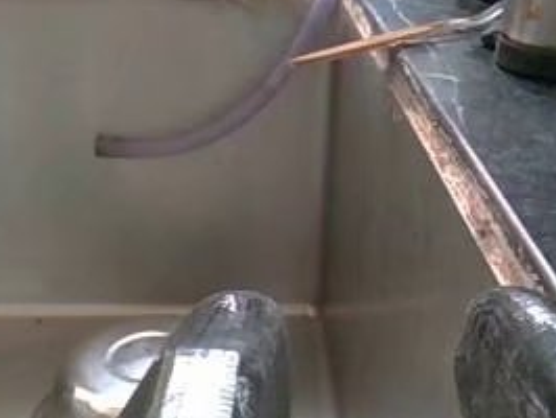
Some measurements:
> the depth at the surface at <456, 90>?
It's roughly 31.1 cm from the lens.
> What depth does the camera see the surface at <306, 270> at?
Its depth is about 57.0 cm.
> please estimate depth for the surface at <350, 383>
The camera is 44.8 cm from the surface at <350, 383>.
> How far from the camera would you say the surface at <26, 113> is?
The depth is 53.1 cm.
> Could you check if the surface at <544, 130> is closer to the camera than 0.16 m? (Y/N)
N.
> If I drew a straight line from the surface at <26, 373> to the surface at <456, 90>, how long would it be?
approx 34.8 cm
